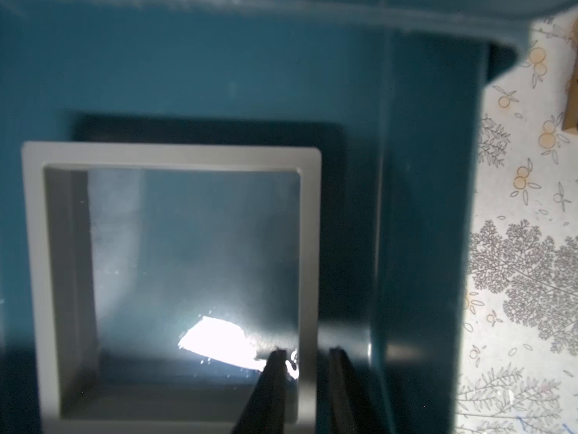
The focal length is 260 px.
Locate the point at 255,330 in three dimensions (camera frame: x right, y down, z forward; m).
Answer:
(-0.014, 0.046, 0.114)

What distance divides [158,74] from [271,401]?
0.106 m

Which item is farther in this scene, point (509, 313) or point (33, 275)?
point (509, 313)

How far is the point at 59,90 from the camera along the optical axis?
0.324 feet

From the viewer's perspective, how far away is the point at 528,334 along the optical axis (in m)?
0.184

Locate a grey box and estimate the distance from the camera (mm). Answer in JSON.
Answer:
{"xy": [171, 157], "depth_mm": 86}

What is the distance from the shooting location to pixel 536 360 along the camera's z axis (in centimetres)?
18.4

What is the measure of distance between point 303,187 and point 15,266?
0.122 m

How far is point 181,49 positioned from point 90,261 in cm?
8.4

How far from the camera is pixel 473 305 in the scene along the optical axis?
0.612 ft

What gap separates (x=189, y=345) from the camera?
0.382 ft

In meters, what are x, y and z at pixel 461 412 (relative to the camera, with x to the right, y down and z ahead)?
(0.132, 0.138, 0.187)

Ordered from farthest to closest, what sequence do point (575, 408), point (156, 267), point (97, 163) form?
point (575, 408), point (156, 267), point (97, 163)

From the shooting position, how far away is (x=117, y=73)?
3.78 inches

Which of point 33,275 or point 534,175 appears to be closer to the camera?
point 33,275

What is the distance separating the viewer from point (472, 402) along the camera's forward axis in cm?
18.6

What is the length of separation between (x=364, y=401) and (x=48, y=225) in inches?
4.50

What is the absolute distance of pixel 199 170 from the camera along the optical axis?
0.326 ft
